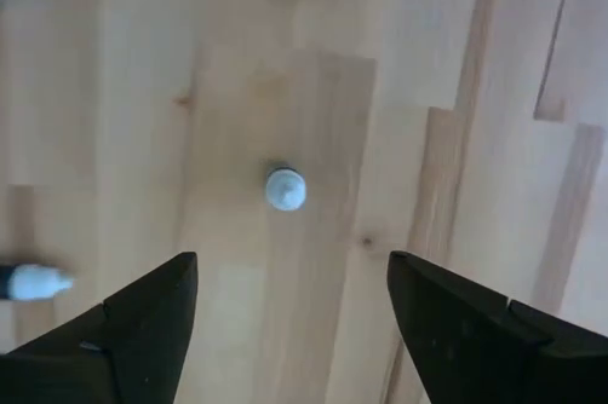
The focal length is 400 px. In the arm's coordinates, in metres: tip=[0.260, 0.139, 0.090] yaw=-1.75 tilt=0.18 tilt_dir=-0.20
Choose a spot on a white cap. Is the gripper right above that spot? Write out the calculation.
White cap: pixel (286, 185)
Going straight down, the gripper lands at: (284, 205)
Error right in the image ≈ -0.001 m
Error up in the image ≈ 0.017 m
Image right, in the arm's axes = (cos(yaw), sin(yaw)) = (cos(-1.75), sin(-1.75)) = (-0.178, -0.984)
Image up, in the arm's axes = (-sin(yaw), cos(yaw)) = (0.984, -0.178)
Move = error right * image right + error up * image up = -0.001 * (-0.178, -0.984) + 0.017 * (0.984, -0.178) = (0.017, -0.002) m
New position = tip + move = (0.260, 0.139) + (0.017, -0.002) = (0.277, 0.137) m
Distance to move = sqrt(0.017^2 + (-0.002)^2) = 0.017 m
Lined up (within 0.02 m)? 0.017 < 0.02, so yes
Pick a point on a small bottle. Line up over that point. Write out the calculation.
Small bottle: pixel (26, 282)
Going straight down, the gripper lands at: (284, 205)
Error right in the image ≈ -0.127 m
Error up in the image ≈ -0.034 m
Image right, in the arm's axes = (cos(yaw), sin(yaw)) = (cos(-1.75), sin(-1.75)) = (-0.178, -0.984)
Image up, in the arm's axes = (-sin(yaw), cos(yaw)) = (0.984, -0.178)
Move = error right * image right + error up * image up = -0.127 * (-0.178, -0.984) + (-0.034) * (0.984, -0.178) = (-0.011, 0.131) m
New position = tip + move = (0.260, 0.139) + (-0.011, 0.131) = (0.249, 0.270) m
Distance to move = sqrt((-0.011)^2 + 0.131^2) = 0.131 m
Lined up already (within 0.02 m)? 0.131 >= 0.02, so no
